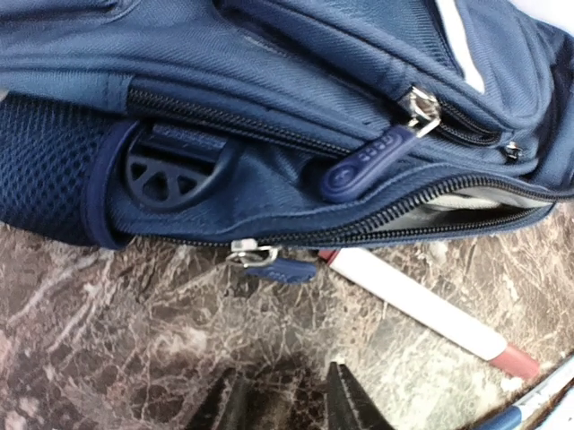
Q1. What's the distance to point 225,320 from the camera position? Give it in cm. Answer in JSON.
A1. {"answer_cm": 10.5}

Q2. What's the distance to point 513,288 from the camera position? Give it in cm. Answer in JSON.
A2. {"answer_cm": 12.2}

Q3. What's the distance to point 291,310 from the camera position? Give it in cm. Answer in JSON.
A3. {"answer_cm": 11.0}

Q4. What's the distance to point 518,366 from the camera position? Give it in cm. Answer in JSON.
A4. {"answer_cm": 9.9}

